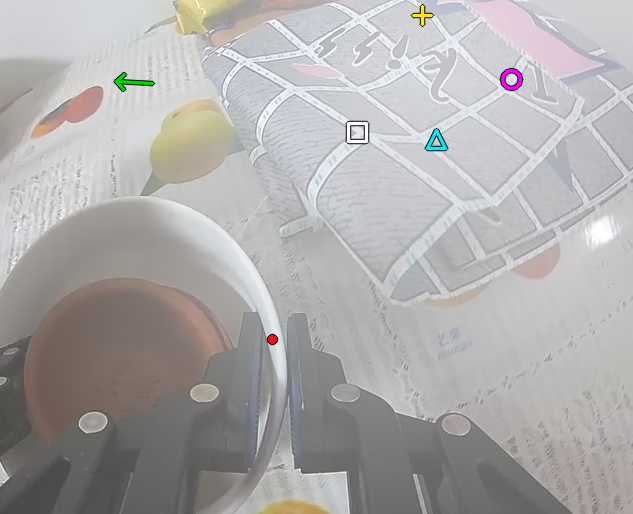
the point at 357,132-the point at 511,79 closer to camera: The point at 357,132
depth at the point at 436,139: 15 cm
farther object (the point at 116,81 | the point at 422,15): The point at 116,81
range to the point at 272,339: 9 cm
